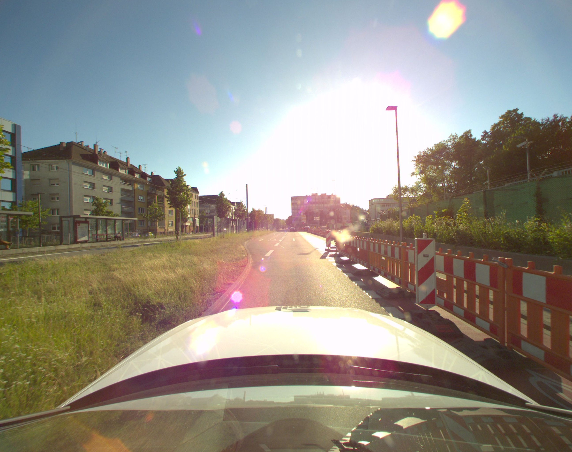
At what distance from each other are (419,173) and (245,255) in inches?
2065

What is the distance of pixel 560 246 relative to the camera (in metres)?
4.68

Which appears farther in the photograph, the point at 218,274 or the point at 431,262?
the point at 218,274

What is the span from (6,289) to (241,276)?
530cm

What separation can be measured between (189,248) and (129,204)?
5341cm

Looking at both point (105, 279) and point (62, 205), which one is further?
point (62, 205)

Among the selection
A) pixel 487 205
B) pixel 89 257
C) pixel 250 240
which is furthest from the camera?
pixel 250 240

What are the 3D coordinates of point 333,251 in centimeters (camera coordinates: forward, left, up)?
(1338, -271, -163)

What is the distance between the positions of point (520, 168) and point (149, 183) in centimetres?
7758

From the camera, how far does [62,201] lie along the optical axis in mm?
39587

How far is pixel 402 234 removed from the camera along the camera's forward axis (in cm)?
1291

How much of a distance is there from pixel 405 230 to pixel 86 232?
1166 inches

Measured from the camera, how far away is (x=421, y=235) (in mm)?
10858

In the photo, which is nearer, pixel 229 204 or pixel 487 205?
pixel 487 205

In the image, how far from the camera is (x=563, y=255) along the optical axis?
453 centimetres

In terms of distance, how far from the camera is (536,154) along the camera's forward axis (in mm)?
23895

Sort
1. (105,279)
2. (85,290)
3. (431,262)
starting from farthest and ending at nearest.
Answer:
1. (105,279)
2. (85,290)
3. (431,262)

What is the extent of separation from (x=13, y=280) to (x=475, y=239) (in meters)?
13.2

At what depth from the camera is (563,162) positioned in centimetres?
2290

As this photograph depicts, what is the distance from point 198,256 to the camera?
35.0 feet

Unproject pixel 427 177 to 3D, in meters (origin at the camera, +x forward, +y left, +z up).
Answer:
(52.67, -33.75, 11.34)

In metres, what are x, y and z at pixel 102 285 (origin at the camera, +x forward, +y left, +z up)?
(5.49, 4.82, -1.55)

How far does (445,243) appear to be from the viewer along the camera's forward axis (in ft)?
27.8
